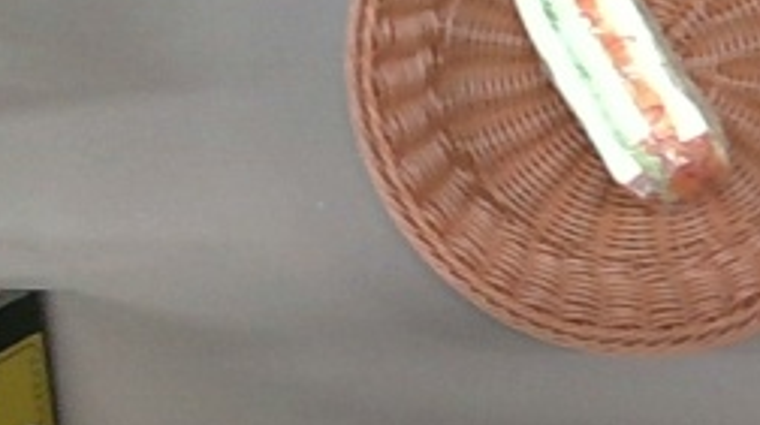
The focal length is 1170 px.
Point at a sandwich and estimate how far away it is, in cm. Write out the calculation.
Location: (616, 61)
Opposite edges: (561, 98), (656, 39)
Apparent size = √((656 − 561)² + (98 − 39)²) = 112 px
Physical size ≈ 5.1 cm
Depth = focal length × physical size ÷ apparent size = 1170 × 5.1 ÷ 112 = 53.3 cm
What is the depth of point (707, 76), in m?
0.61
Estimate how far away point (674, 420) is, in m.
0.69
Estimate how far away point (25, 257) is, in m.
0.69
